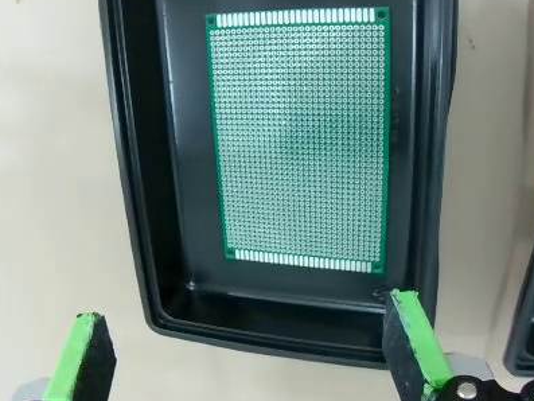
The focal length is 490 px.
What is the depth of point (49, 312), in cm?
30.7
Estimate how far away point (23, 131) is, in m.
0.259
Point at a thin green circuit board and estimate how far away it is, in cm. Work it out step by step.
Position in the image: (299, 76)
Endpoints: (215, 139), (388, 139)
Apparent size = 388 - 215 = 173 px
True size ≈ 7.8 cm
Distance = focal length * true size / apparent size = 490 * 7.8 / 173 = 22.1 cm
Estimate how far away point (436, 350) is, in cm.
10.9
